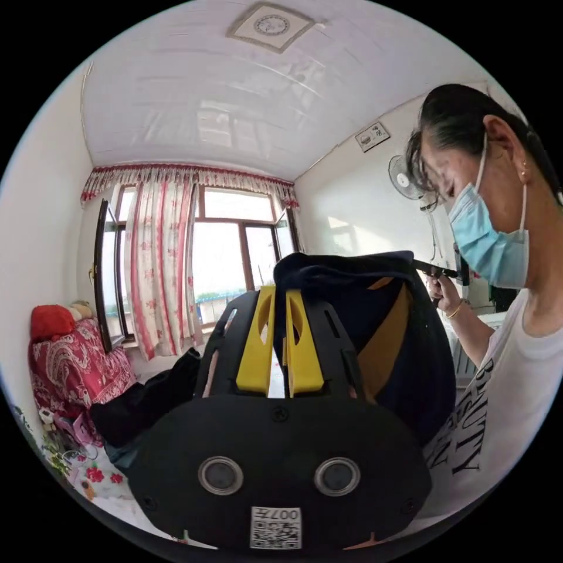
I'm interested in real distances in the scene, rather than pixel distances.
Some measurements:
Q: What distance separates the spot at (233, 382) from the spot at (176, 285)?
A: Somewhere around 2.49 m.
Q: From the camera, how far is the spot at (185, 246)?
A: It's 2.11 m away.
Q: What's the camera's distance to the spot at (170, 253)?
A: About 2.01 m from the camera.
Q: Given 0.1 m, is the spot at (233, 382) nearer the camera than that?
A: Yes
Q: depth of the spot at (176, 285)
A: Roughly 2.05 m from the viewpoint.
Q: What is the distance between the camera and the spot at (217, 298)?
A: 2.49 m from the camera.
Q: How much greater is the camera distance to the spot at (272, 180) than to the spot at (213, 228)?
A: Just about 0.44 m.
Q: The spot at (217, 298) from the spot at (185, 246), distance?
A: approx 0.94 m
